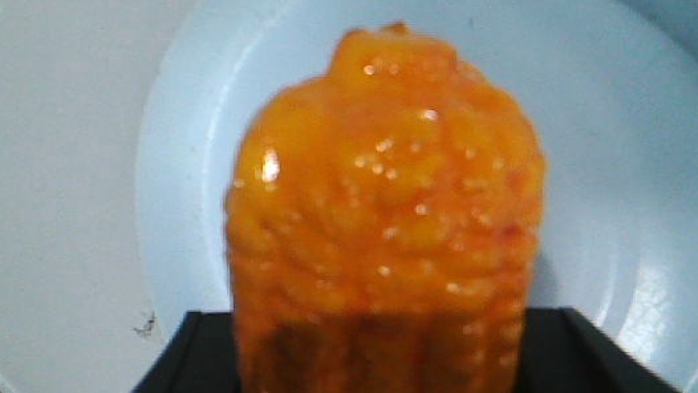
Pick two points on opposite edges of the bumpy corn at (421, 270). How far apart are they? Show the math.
Actual span ≈ 4.1 cm
Opposite edges: (231, 270), (531, 270)
Span in the image = 531 − 231 = 300 px
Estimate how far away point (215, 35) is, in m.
0.194
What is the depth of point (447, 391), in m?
0.088
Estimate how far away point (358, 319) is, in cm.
8.4
